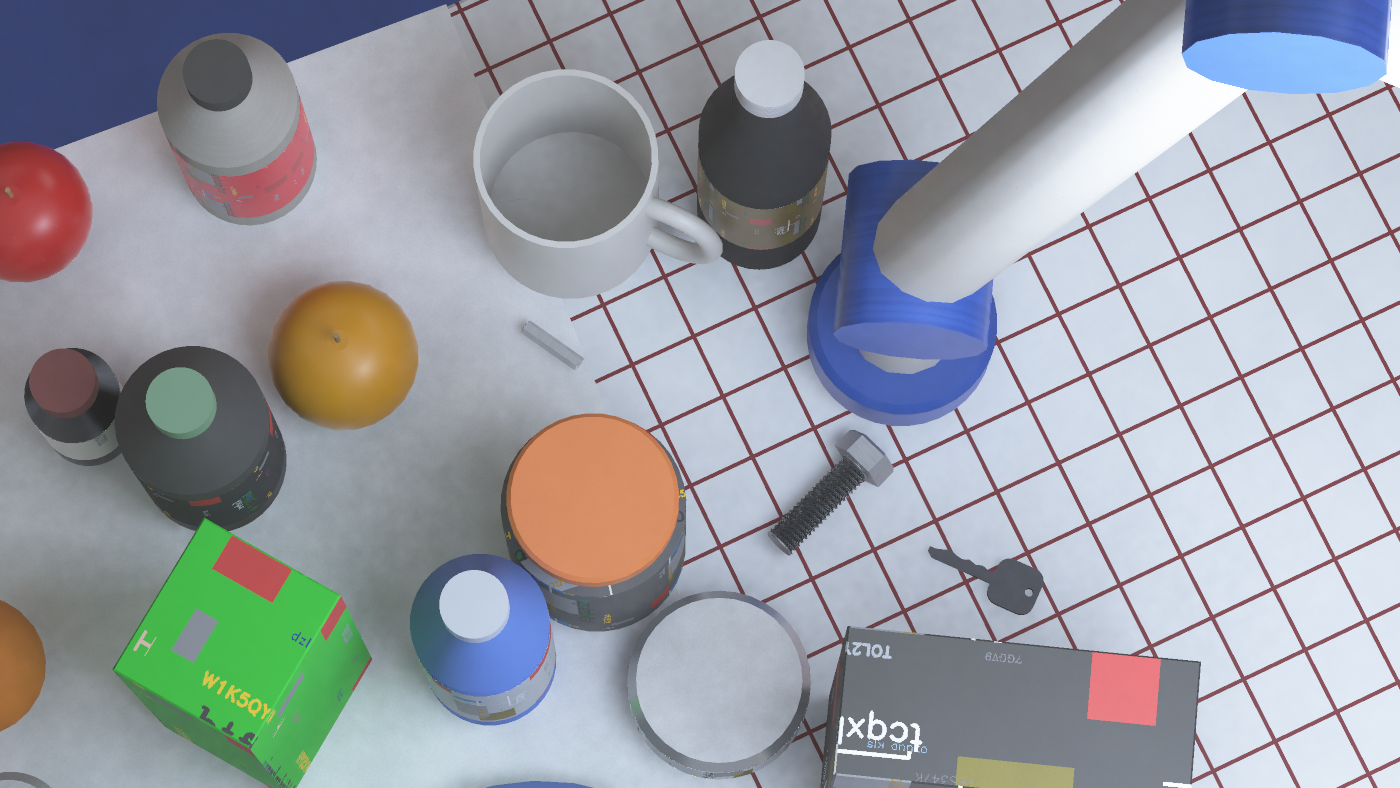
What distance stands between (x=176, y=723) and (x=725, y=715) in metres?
0.25

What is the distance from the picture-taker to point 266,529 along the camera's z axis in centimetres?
196.5

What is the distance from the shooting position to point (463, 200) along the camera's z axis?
199.9 cm

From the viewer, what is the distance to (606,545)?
1834 millimetres

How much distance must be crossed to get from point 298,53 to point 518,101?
1019 millimetres

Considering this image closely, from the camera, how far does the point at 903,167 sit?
5.955 ft

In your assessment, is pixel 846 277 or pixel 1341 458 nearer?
pixel 846 277

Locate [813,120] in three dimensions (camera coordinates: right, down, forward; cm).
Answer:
(5.0, -12.2, 184.0)

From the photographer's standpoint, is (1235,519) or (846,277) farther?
(1235,519)

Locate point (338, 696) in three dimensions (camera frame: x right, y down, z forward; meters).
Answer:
(-0.167, 0.140, 1.912)

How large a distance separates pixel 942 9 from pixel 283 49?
98.9 cm

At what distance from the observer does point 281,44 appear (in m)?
2.92

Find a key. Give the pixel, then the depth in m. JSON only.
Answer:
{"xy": [1000, 580], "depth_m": 1.960}

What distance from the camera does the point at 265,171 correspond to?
1915 mm

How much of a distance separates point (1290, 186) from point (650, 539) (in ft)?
1.27

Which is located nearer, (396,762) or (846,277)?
(846,277)

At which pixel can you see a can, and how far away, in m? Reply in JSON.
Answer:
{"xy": [718, 684], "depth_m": 1.915}

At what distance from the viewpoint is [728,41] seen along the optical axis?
6.619ft

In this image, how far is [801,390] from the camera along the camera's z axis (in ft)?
6.50
